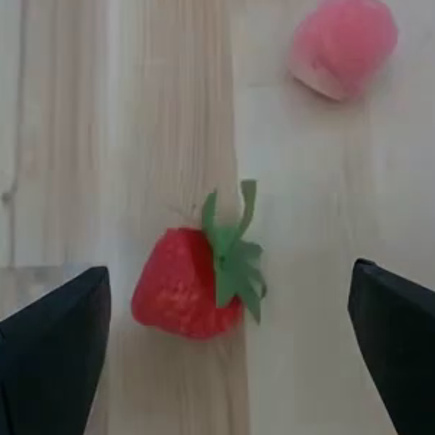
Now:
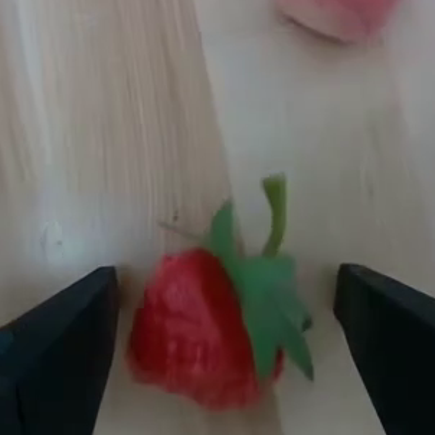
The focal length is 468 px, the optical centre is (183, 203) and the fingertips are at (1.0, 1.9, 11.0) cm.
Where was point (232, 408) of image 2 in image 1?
[203, 339]
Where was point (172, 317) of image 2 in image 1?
[164, 274]
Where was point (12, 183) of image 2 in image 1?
[82, 165]
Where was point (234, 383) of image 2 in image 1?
[202, 323]
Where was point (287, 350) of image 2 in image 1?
[244, 303]
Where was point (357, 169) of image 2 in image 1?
[331, 192]
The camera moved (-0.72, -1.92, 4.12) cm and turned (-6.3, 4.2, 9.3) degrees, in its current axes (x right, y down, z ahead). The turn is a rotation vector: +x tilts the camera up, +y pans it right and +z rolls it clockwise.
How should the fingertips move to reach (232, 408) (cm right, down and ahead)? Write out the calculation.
Same point in image 1: (203, 339)
Lens distortion: small
Corrected for the turn = (203, 339) rotated by (6.3, -4.2, -9.3) degrees = (186, 283)
Shift in y = 283 - 408 = -125 px
Pixels from centre = 283 - 203 = 80 px
Depth = (focal length * move down - pixels from centre * move ahead) / shift = (468 * (-1.92) - 80 * 4.12) / (-125) = (-898.56 - 329.6) / (-125) = -1228.16 / (-125) = 9.8 cm
Right of the camera = (x - centre x) * depth / focal length = (232 - 183) * 9.8 / 468 = 1.0 cm
Down from the camera = (y - centre y) * depth / focal length = (408 - 203) * 9.8 / 468 = 4.3 cm
From the fingertips = (right, down, depth) - fingertips = (1.0, 4.3, 9.8) - (1.0, 1.9, 11.0) = (0.0, 2.4, -1.2) cm
If I closed now, would that point be between the fingertips? no
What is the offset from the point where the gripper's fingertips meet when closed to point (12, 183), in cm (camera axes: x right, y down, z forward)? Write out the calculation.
Same point in image 1: (82, 165)
Lens distortion: small
Corrected for the turn = (82, 165) rotated by (6.3, -4.2, -9.3) degrees = (35, 132)
Shift in y = 132 - 183 = -51 px
Pixels from centre = 132 - 203 = -71 px
Depth = (focal length * move down - pixels from centre * move ahead) / shift = (468 * (-1.92) - (-71) * 4.12) / (-51) = (-898.56 - (-292.52)) / (-51) = -606.04 / (-51) = 11.9 cm
Right of the camera = (x - centre x) * depth / focal length = (12 - 183) * 11.9 / 468 = -4.3 cm
Down from the camera = (y - centre y) * depth / focal length = (183 - 203) * 11.9 / 468 = -0.5 cm
From the fingertips = (right, down, depth) - fingertips = (-4.3, -0.5, 11.9) - (1.0, 1.9, 11.0) = (-5.3, -2.4, 0.9) cm
If I closed now, would that point be between the fingertips? no
